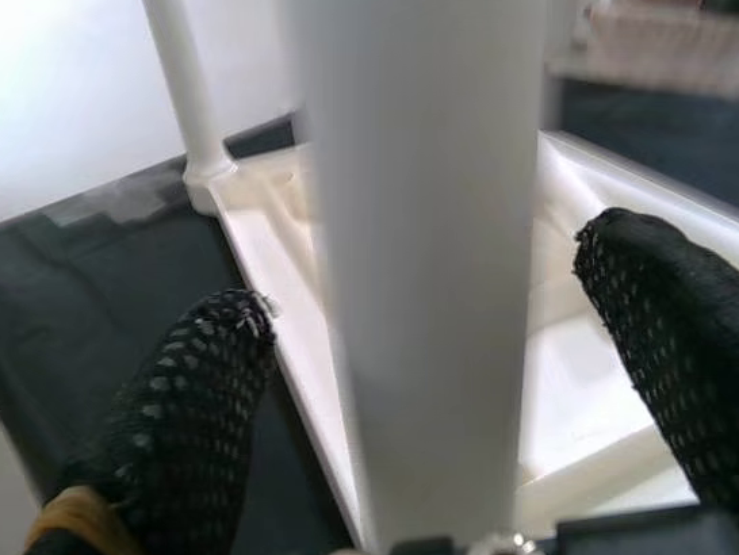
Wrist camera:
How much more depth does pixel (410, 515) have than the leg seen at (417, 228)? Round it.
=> 1 inch
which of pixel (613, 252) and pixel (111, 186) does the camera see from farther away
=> Pixel (111, 186)
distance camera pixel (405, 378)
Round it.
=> 4 inches
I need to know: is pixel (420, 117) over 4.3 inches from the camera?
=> No
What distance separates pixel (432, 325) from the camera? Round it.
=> 3 inches
